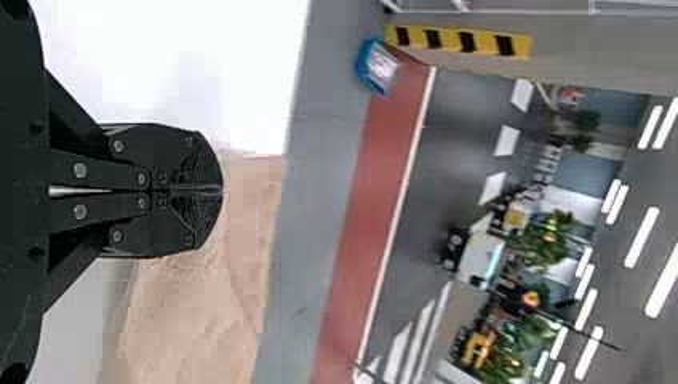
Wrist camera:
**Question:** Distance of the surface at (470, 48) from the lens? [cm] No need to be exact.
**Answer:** 180 cm.

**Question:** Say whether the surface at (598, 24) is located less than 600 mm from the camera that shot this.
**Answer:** No.

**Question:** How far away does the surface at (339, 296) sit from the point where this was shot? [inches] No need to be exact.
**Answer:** 105 in.

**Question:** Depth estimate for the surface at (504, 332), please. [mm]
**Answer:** 11824 mm.

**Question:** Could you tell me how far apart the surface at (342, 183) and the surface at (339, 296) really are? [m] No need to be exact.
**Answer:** 0.98 m.

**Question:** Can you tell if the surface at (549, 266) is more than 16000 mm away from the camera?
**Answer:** No.

